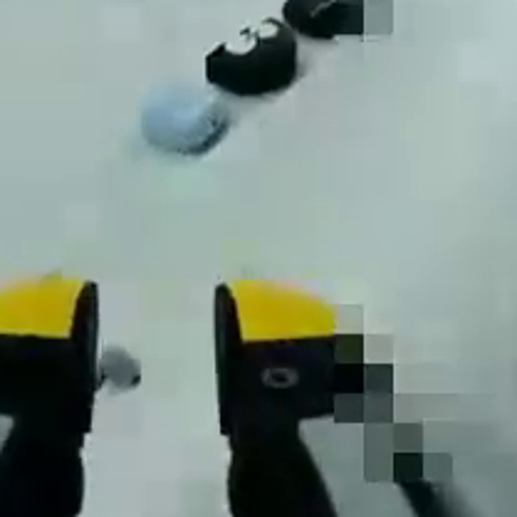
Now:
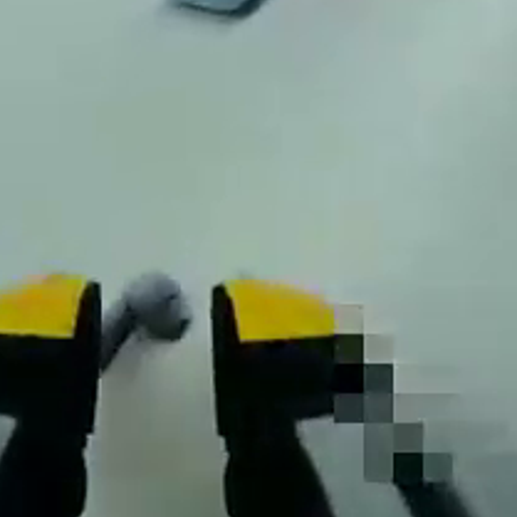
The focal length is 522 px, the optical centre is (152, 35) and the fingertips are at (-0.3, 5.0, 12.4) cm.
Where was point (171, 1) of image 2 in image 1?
[145, 140]
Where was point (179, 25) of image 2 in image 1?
[153, 160]
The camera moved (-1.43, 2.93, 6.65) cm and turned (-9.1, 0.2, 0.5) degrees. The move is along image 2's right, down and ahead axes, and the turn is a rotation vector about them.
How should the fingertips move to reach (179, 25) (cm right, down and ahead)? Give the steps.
Match in image 1: (153, 160)
Lens distortion: small
With the camera's turn undone = (153, 160) rotated by (9.1, -0.2, -0.5) degrees = (152, 75)
Disparity in y = 75 - 25 = 50 px
Pixels from centre = 75 - 35 = 40 px
Depth = (focal length * move down - pixels from centre * move ahead) / disparity = (522 * 2.93 - 40 * 6.65) / 50 = (1529.46 - 266) / 50 = 1263.46 / 50 = 25.3 cm
Right of the camera = (x - centre x) * depth / focal length = (179 - 152) * 25.3 / 522 = 1.3 cm
Down from the camera = (y - centre y) * depth / focal length = (25 - 35) * 25.3 / 522 = -0.5 cm
Offset = (right, down, depth) - fingertips = (1.3, -0.5, 25.3) - (-0.3, 5.0, 12.4) = (1.6, -5.5, 12.9) cm
Between the fingers? no
